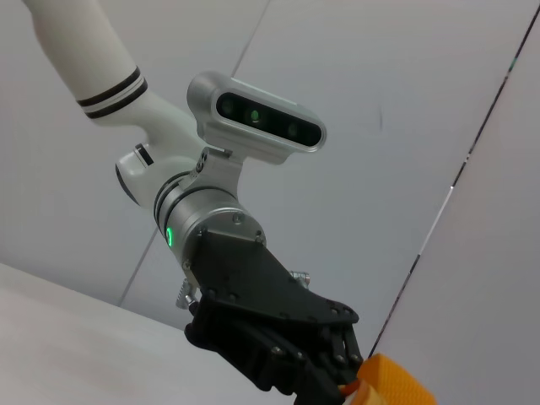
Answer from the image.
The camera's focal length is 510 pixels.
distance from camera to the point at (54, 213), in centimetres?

Looks like 71.0 centimetres.

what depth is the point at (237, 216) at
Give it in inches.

Approximately 14.1 inches.

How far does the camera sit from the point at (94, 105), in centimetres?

Roughly 41.1 centimetres from the viewpoint.

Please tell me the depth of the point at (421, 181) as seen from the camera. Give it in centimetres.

83.7 centimetres from the camera.

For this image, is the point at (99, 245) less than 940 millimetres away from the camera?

Yes

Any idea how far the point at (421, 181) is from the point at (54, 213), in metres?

Roughly 0.560 metres.

